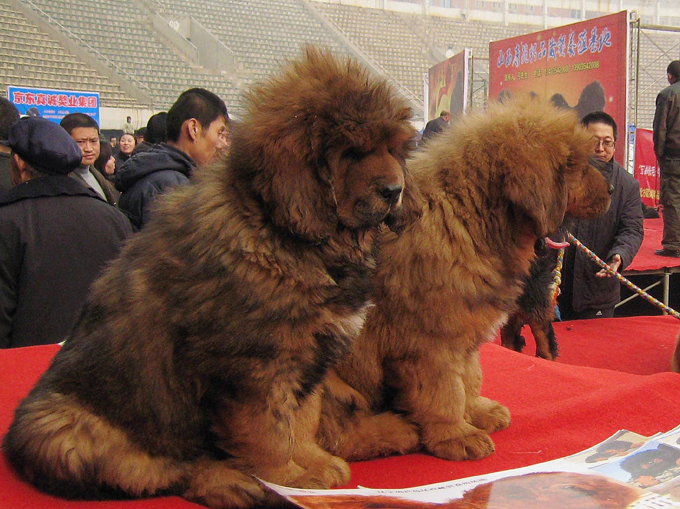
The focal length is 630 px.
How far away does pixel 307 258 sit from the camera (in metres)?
1.88

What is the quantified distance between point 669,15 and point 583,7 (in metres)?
6.97

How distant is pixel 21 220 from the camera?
3.68m

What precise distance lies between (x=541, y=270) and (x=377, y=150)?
3557mm

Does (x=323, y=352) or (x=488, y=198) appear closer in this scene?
(x=323, y=352)

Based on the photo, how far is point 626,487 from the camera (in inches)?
73.8

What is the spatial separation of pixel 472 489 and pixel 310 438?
1.74ft

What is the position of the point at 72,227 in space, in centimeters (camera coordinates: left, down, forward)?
(162, -16, 380)

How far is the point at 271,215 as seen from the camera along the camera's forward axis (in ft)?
6.09

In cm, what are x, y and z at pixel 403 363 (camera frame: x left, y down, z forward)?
(-24, 42, 241)

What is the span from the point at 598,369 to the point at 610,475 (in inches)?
70.3

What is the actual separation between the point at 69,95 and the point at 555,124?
13.6 metres

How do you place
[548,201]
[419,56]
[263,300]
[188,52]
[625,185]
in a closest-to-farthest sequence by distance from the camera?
[263,300]
[548,201]
[625,185]
[188,52]
[419,56]

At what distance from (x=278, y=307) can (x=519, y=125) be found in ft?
4.42

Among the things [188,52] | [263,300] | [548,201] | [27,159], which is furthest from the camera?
[188,52]

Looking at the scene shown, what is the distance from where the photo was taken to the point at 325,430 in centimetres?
227

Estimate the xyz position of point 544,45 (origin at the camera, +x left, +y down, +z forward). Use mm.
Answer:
(-4491, -4599, 13785)

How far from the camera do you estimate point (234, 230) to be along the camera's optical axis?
6.11ft

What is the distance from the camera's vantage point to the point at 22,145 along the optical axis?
3.62m

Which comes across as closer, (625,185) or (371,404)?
(371,404)

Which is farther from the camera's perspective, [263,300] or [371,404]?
[371,404]

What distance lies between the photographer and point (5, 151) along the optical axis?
5316 mm

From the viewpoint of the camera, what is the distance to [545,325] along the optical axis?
5.18 m
